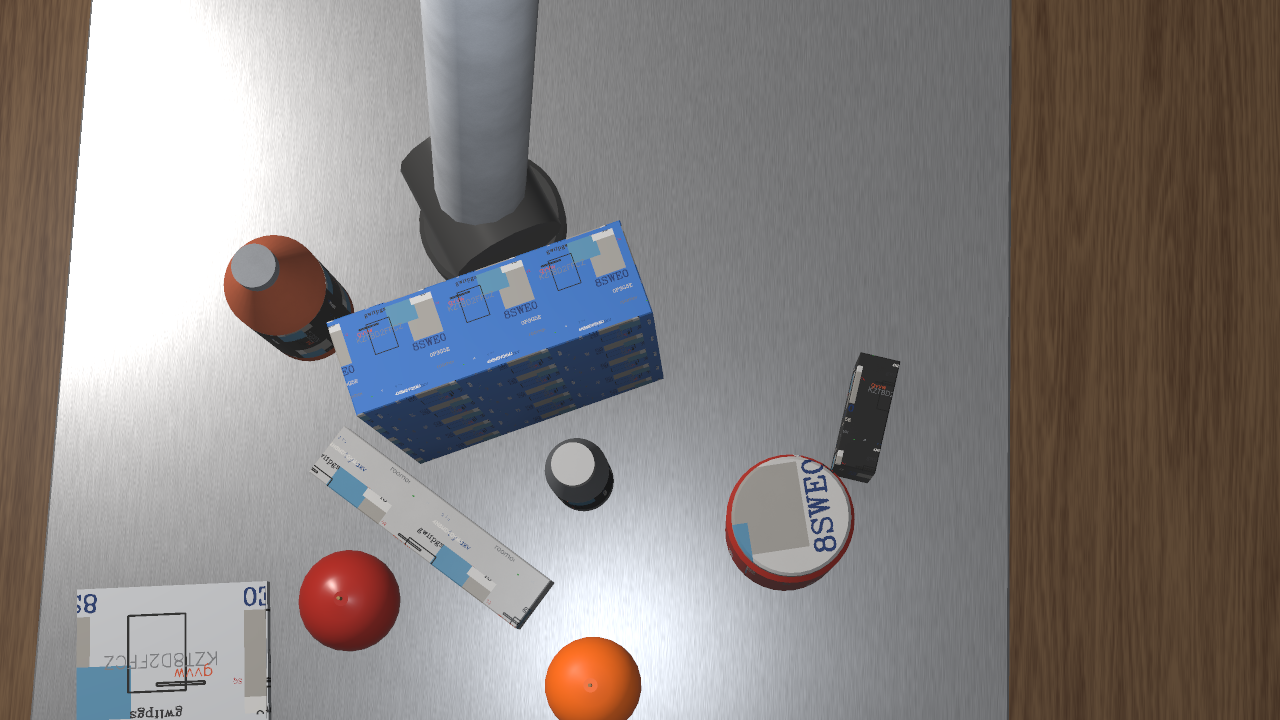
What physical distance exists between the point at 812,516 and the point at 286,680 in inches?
16.64

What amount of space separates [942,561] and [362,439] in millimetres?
437

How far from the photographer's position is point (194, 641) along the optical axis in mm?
1435

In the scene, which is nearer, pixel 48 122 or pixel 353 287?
pixel 353 287

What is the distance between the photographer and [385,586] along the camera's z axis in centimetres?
139.4

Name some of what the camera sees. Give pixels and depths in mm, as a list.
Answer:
- bottle (286, 296): 1331 mm

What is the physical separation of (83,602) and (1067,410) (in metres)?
1.19

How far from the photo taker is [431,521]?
1418 millimetres

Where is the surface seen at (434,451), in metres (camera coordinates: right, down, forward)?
(-0.151, 0.067, 1.427)

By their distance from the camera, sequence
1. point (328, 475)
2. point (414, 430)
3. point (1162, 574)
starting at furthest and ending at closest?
point (1162, 574)
point (328, 475)
point (414, 430)

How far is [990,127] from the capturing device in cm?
148.8

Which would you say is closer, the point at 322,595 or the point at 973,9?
the point at 322,595

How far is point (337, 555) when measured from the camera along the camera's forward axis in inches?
55.20

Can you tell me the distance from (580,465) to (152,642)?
361 millimetres

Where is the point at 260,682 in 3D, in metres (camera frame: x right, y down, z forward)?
(-0.279, 0.237, 1.428)

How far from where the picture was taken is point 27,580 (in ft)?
7.30

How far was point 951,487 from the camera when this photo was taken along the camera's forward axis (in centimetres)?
144.3

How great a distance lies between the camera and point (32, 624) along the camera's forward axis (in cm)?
221.6
